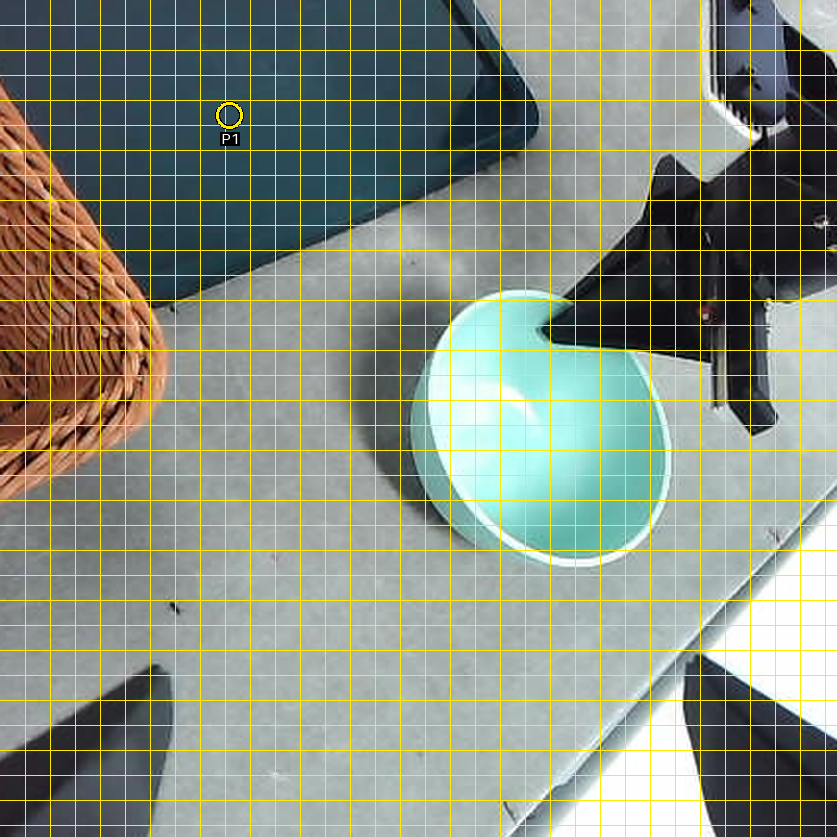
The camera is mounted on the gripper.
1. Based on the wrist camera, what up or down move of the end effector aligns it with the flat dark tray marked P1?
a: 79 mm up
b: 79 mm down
a
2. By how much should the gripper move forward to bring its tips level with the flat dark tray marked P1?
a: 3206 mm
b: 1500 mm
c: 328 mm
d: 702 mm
c
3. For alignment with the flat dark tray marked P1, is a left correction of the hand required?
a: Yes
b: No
a
